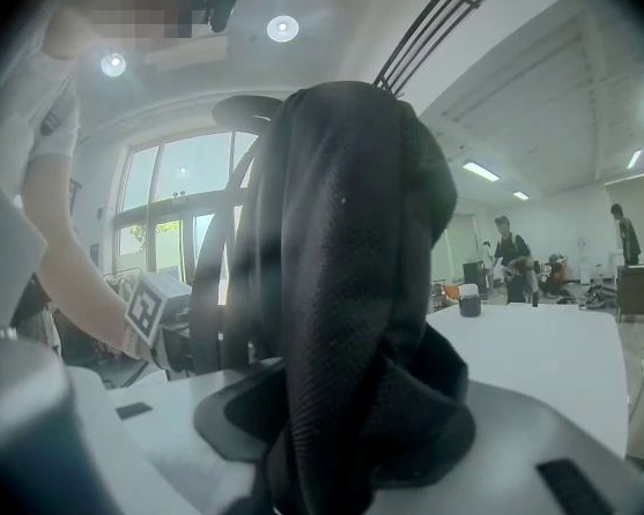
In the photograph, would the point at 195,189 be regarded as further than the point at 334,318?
Yes

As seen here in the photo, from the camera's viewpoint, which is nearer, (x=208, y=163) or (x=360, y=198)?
(x=360, y=198)

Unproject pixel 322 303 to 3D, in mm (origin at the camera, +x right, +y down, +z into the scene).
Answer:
(0, 18, 66)

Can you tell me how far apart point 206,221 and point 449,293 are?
5.21 meters

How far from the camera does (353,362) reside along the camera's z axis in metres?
0.06

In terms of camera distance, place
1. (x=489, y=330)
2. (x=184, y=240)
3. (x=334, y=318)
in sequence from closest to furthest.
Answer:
(x=334, y=318) → (x=489, y=330) → (x=184, y=240)

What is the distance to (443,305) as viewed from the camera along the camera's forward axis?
3259mm

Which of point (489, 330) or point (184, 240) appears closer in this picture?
point (489, 330)

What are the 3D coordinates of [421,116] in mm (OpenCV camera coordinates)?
(966, -1453, 1326)

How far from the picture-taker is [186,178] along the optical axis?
2861 millimetres

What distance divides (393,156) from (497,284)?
527.1 cm

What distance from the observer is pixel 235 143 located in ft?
10.19

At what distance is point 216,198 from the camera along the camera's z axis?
2.96 m

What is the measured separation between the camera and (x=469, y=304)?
0.48m

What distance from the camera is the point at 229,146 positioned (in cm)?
309.9

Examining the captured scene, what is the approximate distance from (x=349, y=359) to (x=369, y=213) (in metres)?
0.06

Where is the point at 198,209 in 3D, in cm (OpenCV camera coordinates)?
(-230.1, -90.1, 287.0)

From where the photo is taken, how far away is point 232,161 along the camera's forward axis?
10.035 feet

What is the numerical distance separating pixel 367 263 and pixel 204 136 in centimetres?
472.9

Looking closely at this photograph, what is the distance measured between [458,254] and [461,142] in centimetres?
307.6

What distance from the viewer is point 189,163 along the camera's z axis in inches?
114.06

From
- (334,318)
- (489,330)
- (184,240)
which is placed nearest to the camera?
(334,318)

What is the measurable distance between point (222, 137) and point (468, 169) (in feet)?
15.36
